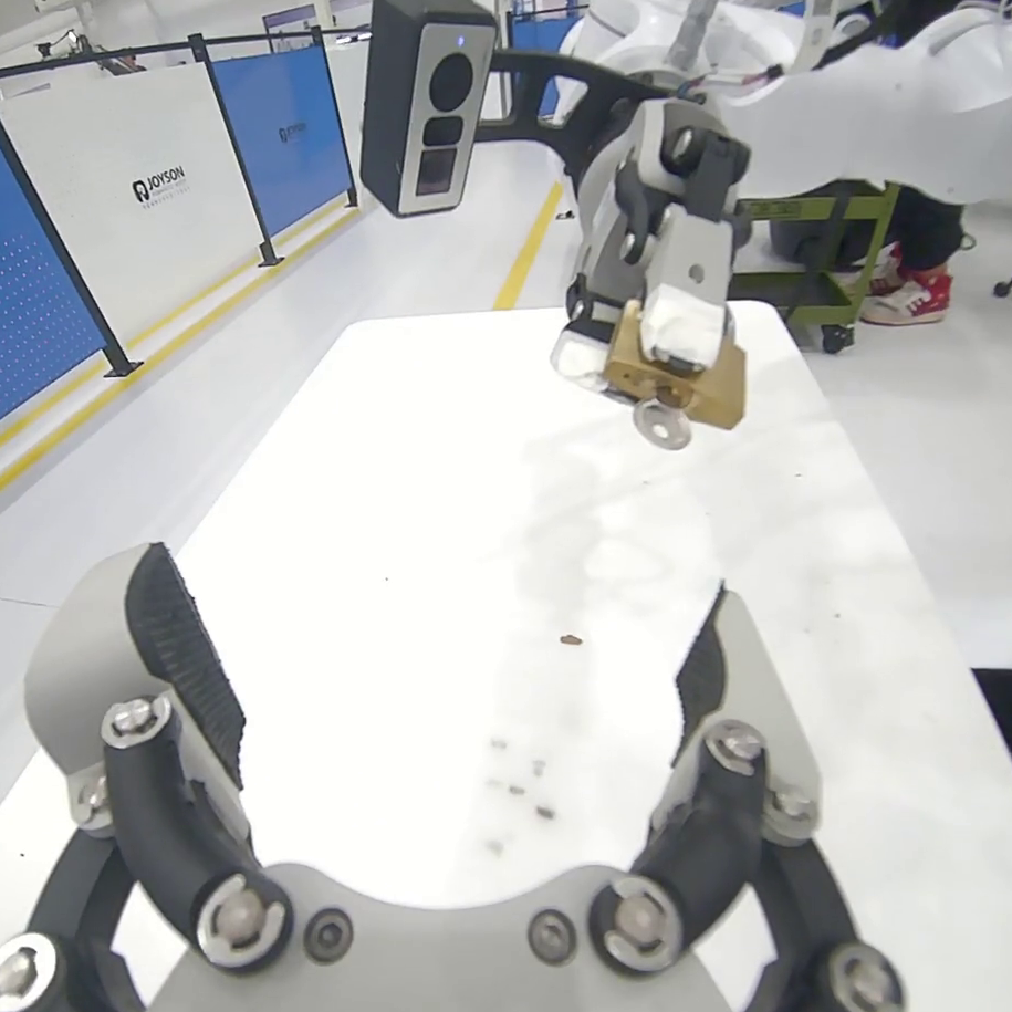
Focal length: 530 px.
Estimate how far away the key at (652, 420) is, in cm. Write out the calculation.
Real size ≈ 1.9 cm
Endpoints: (633, 410), (690, 440)
Size in pixels = √((690 - 633)² + (440 - 410)²) = 64 px
Depth = focal length × real size / size in pixels = 530 × 1.9 / 64 = 15.7 cm
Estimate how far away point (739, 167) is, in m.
0.16
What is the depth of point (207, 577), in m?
0.45
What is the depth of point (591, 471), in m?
0.48
